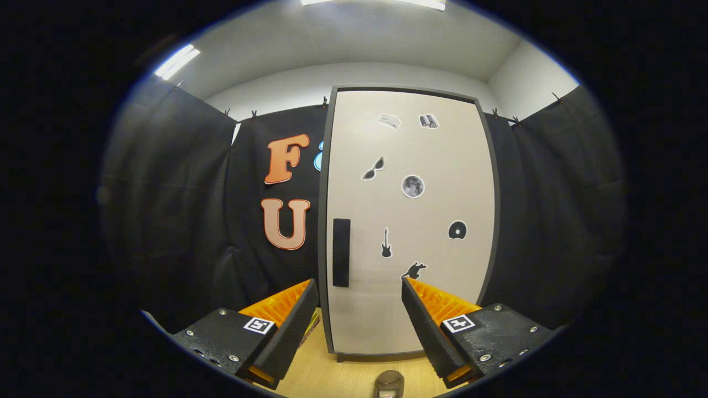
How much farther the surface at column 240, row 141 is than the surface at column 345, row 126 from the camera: 59.9 cm.
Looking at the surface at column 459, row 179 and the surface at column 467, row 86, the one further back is the surface at column 467, row 86.
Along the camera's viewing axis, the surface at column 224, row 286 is 74.7 cm out.
